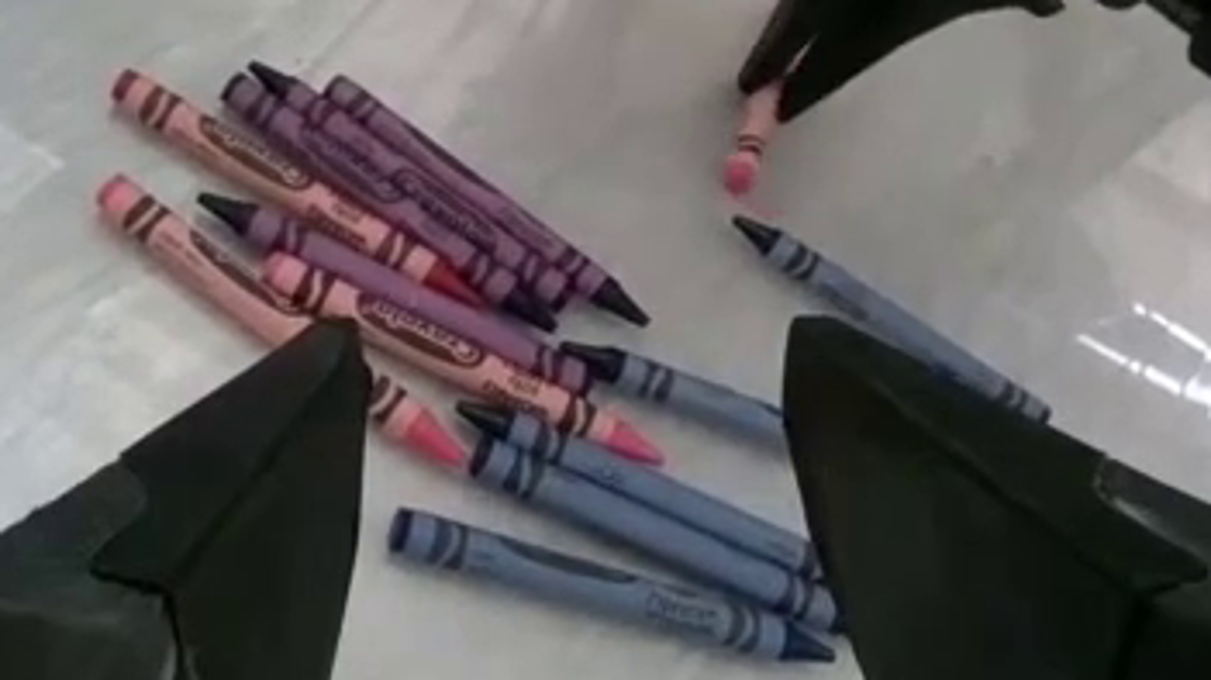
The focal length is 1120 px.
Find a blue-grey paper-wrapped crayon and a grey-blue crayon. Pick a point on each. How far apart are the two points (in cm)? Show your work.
Blue-grey paper-wrapped crayon: pixel (429, 536), depth ~ 20.3 cm
Grey-blue crayon: pixel (512, 474), depth ~ 21.6 cm
Gap in the image plane ~ 1.7 cm
Depth gap = 21.6 - 20.3 = 1.3 cm
Total distance = sqrt(gap in the image plane**2 + depth gap**2) = sqrt(1.7**2 + 1.3**2) = 2.1 cm
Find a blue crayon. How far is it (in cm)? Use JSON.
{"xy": [664, 495], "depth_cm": 22.2}
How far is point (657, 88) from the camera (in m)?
0.31
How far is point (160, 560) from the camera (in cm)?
6.3
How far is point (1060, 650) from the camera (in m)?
0.06
